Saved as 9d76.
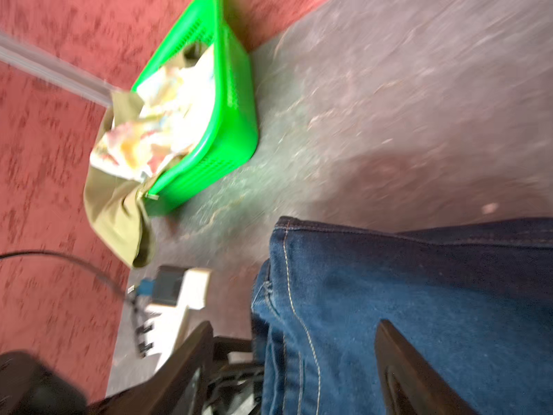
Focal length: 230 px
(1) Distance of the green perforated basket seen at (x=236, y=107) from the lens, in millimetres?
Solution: approx. 298 mm
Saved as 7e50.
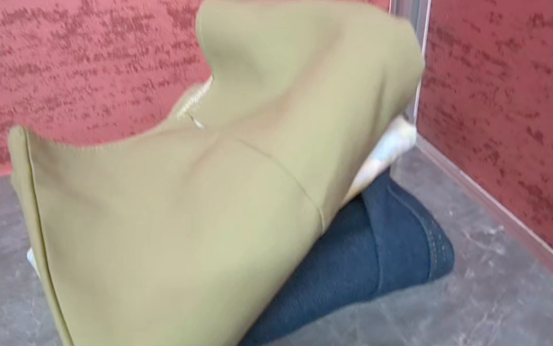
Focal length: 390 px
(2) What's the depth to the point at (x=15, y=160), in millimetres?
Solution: approx. 231 mm
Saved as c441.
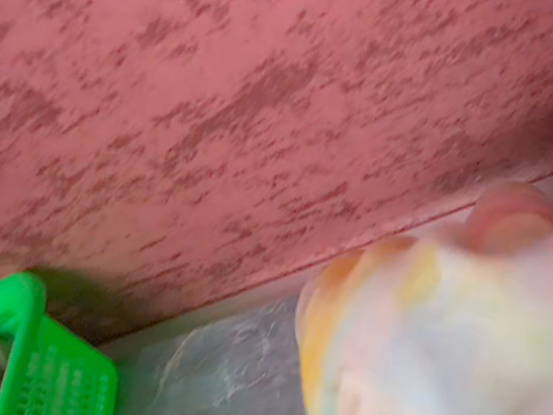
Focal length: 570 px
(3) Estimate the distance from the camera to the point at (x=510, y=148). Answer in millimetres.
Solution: approx. 299 mm
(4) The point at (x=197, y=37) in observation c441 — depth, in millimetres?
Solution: approx. 274 mm
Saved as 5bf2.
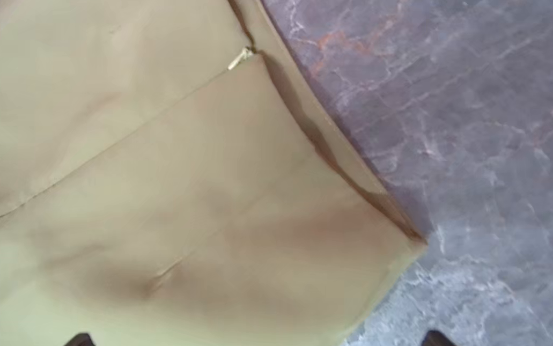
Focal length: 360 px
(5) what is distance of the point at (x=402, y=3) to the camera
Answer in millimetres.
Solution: approx. 201 mm
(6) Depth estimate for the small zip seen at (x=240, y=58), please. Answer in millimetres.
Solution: approx. 228 mm
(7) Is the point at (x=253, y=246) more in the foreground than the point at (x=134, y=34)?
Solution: yes
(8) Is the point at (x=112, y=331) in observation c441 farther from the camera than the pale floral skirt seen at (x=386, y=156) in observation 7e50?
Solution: yes
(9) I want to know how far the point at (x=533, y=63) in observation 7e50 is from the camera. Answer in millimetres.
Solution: approx. 329 mm
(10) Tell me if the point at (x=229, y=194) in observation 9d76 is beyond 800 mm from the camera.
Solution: no
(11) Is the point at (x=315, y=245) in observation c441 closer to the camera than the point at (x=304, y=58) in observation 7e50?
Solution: no
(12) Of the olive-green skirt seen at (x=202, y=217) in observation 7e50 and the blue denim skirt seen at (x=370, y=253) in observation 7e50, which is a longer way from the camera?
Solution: the blue denim skirt
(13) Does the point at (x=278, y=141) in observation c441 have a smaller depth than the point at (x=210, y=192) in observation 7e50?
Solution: no
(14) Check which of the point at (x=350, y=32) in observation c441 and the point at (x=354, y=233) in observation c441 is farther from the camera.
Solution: the point at (x=354, y=233) in observation c441
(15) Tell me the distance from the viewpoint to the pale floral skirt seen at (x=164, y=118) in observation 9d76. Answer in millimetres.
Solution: approx. 477 mm
